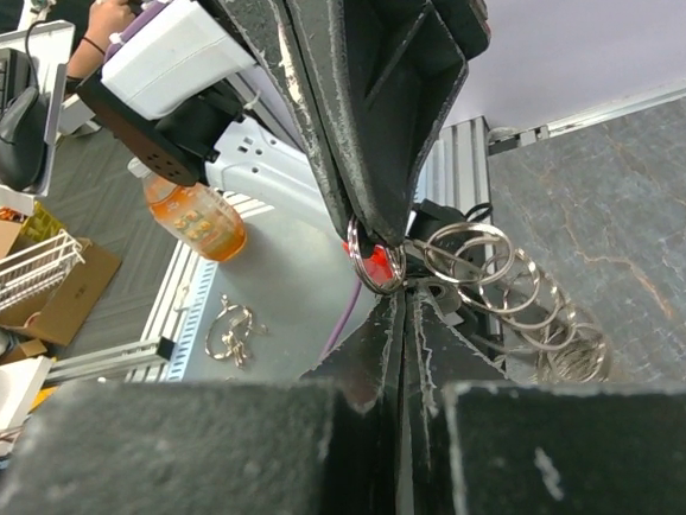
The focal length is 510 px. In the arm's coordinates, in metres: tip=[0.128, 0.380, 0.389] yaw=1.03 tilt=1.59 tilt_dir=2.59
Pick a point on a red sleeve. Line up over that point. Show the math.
Red sleeve: pixel (382, 264)
Going straight down, the gripper lands at: (406, 289)
Gap right in the picture ≈ 0.003 m
Gap up in the picture ≈ -0.007 m, after correcting for the viewing angle (in raw pixels, the point is above the landing spot)
Picture right, in the arm's axes = (cos(yaw), sin(yaw)) = (cos(1.03), sin(1.03)) = (0.515, 0.857)
Picture up, in the arm's axes = (-sin(yaw), cos(yaw)) = (-0.857, 0.515)
Move = gap right · picture right + gap up · picture up = 0.003 · (0.515, 0.857) + (-0.007) · (-0.857, 0.515) = (0.008, -0.001) m
New position = tip + move = (0.128, 0.380) + (0.008, -0.001) = (0.136, 0.379) m
Distance to move = √(0.008² + (-0.001)²) = 0.008 m
Lined up before moving (within 0.02 m)? 0.008 < 0.02, so yes
